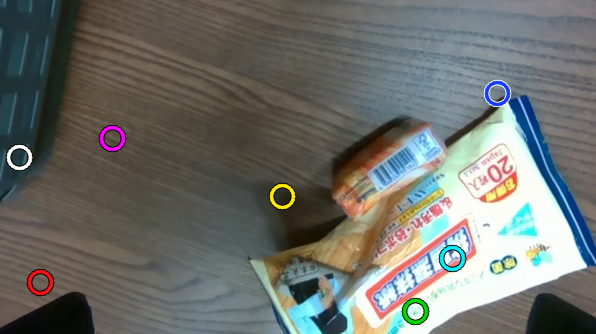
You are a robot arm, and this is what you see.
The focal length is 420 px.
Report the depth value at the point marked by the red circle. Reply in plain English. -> The distance from the camera to the point marked by the red circle is 347 millimetres.
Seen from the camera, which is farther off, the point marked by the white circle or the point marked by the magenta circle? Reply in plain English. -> Between the point marked by the magenta circle and the point marked by the white circle, the one that lies farther from the camera is the point marked by the magenta circle.
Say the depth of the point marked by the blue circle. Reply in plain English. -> Measured from the camera, the point marked by the blue circle is 290 millimetres away.
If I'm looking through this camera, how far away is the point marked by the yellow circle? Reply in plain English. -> The camera is separated from the point marked by the yellow circle by 316 millimetres.
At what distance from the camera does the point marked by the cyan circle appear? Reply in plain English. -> From the viewpoint of this photo, the point marked by the cyan circle is 285 millimetres away.
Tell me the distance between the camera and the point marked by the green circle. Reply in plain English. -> From where the picture was taken, the point marked by the green circle is about 303 millimetres away.
